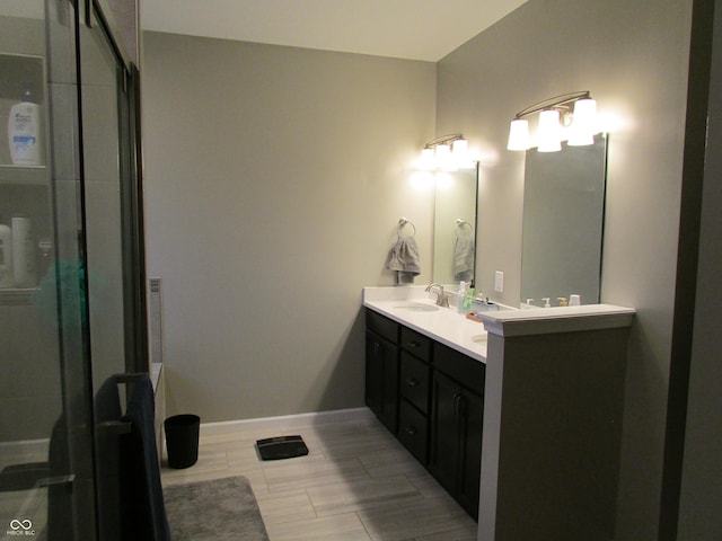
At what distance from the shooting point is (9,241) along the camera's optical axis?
959mm

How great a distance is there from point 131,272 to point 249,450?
1523 millimetres

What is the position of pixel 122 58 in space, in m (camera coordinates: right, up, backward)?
(-0.96, 0.86, -2.02)

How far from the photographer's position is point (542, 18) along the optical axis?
2561 millimetres

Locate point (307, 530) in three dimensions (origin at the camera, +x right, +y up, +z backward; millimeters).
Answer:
(-254, -1234, -2379)

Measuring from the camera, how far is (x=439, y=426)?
2643 millimetres

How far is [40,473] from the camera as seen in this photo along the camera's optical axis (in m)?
1.06

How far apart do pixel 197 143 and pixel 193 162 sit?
128 millimetres

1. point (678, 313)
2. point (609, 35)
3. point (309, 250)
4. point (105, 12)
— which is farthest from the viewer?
point (309, 250)

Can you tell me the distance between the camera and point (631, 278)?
80.8 inches

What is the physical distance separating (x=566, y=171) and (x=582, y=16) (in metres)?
0.70

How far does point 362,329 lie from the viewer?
3.74m

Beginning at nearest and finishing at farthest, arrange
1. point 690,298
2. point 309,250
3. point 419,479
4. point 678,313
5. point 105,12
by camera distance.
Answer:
point 690,298
point 678,313
point 105,12
point 419,479
point 309,250

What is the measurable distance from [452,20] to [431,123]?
864 millimetres

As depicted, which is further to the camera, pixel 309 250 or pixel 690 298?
pixel 309 250

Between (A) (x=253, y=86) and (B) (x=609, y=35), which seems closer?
(B) (x=609, y=35)

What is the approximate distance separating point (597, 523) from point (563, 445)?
0.42m

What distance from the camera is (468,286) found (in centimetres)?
329

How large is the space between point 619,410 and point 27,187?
2181 millimetres

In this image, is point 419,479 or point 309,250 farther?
point 309,250

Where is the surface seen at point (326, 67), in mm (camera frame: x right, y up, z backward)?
(-238, 1411, -3473)

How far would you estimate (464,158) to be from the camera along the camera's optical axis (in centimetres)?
326

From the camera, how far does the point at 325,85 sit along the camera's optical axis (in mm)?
3484
